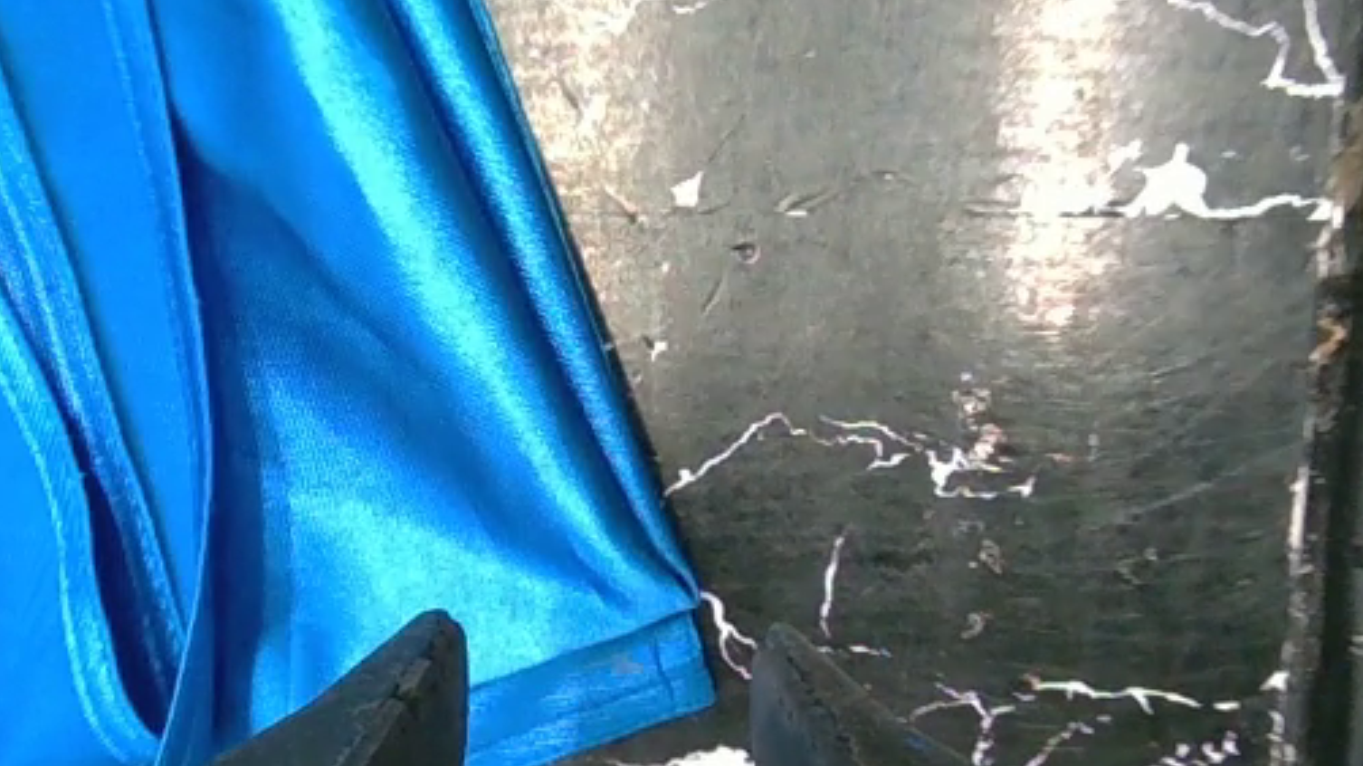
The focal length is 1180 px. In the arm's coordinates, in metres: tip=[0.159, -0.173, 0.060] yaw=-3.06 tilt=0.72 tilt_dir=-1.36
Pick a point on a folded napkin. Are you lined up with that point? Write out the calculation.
Folded napkin: pixel (36, 245)
Spot straight below the gripper: (636, 570)
Gap right in the image ≈ -0.103 m
Gap up in the image ≈ 0.052 m
Image right, in the arm's axes = (cos(yaw), sin(yaw)) = (cos(-3.06), sin(-3.06)) = (-0.997, -0.082)
Image up, in the arm's axes = (-sin(yaw), cos(yaw)) = (0.082, -0.997)
Move = gap right * image right + gap up * image up = -0.103 * (-0.997, -0.082) + 0.052 * (0.082, -0.997) = (0.107, -0.043) m
Target = tip + move = (0.159, -0.173) + (0.107, -0.043) = (0.266, -0.216) m
Length of the move = sqrt(0.107^2 + (-0.043)^2) = 0.115 m
Lined up (within 0.02 m)? 0.115 >= 0.02, so no
